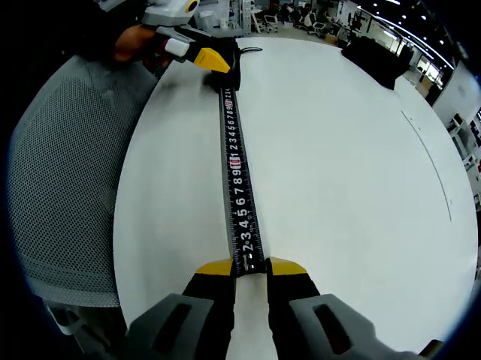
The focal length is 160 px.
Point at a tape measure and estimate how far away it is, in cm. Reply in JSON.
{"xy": [243, 232], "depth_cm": 12.6}
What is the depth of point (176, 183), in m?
0.159
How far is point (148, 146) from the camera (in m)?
0.184
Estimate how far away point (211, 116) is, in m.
0.199
